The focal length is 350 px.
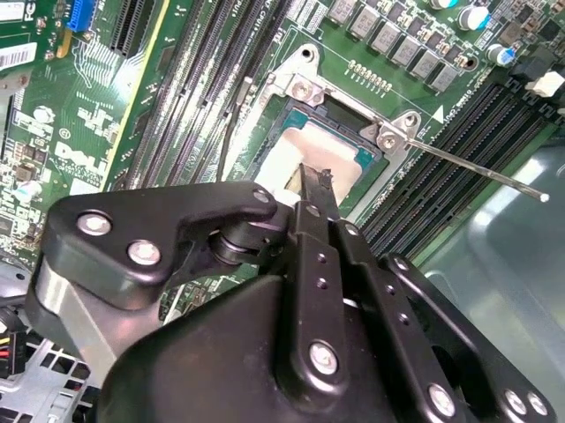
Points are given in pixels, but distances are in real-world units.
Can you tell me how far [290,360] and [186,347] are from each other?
18mm

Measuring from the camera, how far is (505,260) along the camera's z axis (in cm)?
16.2

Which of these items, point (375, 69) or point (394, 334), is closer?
point (394, 334)

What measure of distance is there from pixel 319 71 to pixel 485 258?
0.121m

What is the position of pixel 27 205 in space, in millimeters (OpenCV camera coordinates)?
(-138, -2, 188)

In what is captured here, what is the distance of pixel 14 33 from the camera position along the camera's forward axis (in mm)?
107

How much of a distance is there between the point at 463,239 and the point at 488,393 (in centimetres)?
12.0

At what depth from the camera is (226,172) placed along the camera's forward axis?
17.3 cm

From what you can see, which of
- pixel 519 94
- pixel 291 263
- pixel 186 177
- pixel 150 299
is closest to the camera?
pixel 150 299

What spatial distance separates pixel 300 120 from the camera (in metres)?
0.154

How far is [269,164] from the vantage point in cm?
16.3

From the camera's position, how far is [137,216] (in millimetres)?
78

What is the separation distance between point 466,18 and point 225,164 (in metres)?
0.118

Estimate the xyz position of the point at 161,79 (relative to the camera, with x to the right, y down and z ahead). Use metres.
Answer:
(-0.050, -0.054, 0.145)

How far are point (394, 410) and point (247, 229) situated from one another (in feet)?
0.197

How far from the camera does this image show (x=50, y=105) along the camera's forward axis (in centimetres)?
15.9

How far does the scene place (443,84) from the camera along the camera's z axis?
0.475ft

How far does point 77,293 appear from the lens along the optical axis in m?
0.066

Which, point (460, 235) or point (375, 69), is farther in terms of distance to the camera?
point (460, 235)

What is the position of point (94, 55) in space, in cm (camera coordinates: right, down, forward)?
(-8.0, -6.6, 14.8)

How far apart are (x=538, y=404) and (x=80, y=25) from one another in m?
0.191

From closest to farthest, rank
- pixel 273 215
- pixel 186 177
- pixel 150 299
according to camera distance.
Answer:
pixel 150 299
pixel 273 215
pixel 186 177

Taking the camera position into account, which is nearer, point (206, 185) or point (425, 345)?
point (425, 345)
